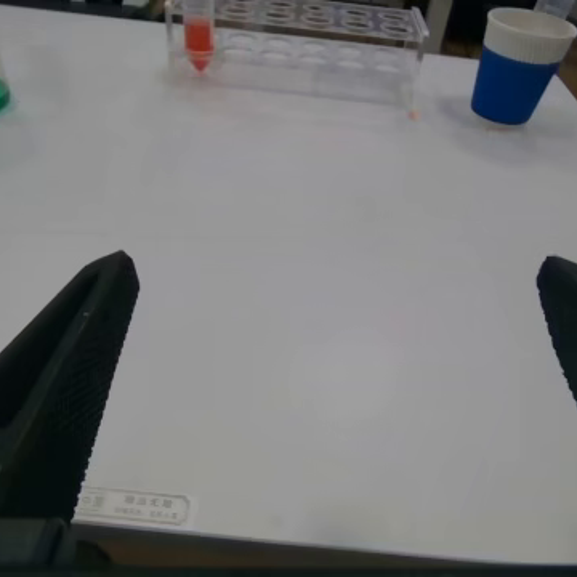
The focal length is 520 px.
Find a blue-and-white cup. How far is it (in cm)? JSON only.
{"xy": [529, 37], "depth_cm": 43.6}
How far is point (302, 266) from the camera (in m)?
0.33
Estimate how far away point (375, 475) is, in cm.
23.3
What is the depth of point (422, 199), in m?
0.40
